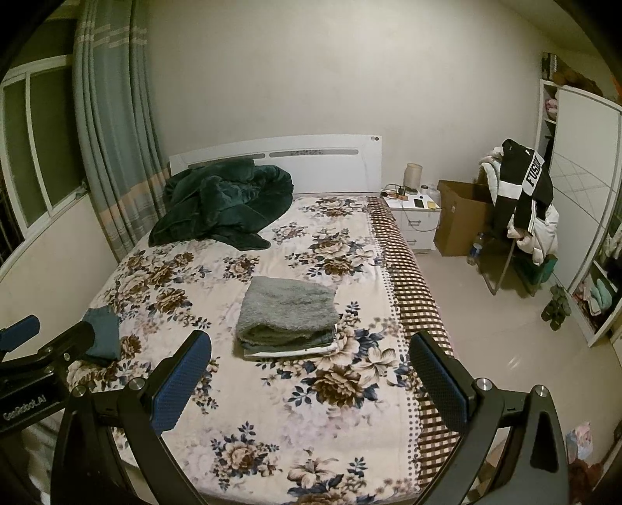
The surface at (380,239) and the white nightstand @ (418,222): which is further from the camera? The white nightstand @ (418,222)
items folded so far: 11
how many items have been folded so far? 11 items have been folded so far.
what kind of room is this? a bedroom
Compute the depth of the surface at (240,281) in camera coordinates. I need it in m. 1.08 meters
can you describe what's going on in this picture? a black gripper with blue pads is held over a bed with a floral cover, which has a folded grey cloth in the middle and a crumpled dark green blanket near the headboard. to the right there's a white nightstand, a cardboard box, a chair piled with clothes and a white wardrobe. a window with a long curtain is on the left.
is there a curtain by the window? yes, there is
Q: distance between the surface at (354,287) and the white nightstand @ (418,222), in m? 1.14 meters
